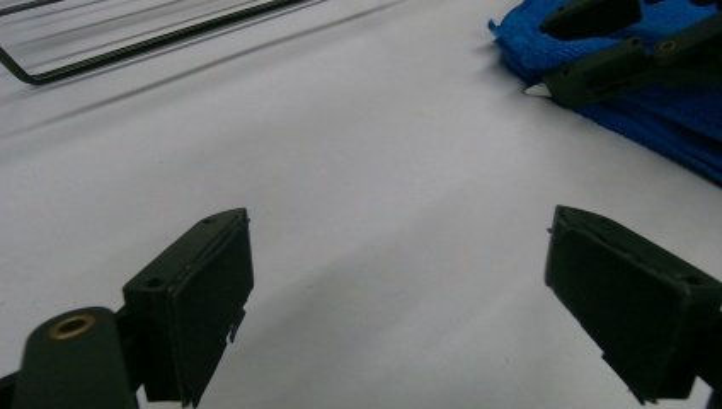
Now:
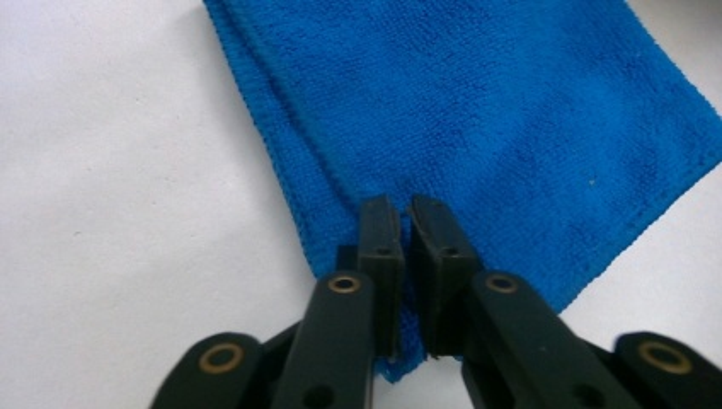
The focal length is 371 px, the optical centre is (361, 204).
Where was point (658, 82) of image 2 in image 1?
out of view
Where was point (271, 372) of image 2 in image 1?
on the gripper
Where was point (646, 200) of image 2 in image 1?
out of view
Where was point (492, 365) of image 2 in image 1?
on the gripper
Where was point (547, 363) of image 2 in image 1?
on the gripper
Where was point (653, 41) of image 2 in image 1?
out of view
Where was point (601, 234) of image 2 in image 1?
out of view
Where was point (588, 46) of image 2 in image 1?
out of view
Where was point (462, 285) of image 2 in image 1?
on the gripper
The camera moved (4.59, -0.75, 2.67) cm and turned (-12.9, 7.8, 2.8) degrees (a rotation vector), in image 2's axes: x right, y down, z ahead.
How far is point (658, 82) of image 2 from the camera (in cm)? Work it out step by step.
In image 1: out of view, so can't triangulate
Depth ≈ 13.3 cm
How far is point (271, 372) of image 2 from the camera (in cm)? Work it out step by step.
In image 1: it moves with the camera, so can't triangulate
Depth ≈ 6.2 cm
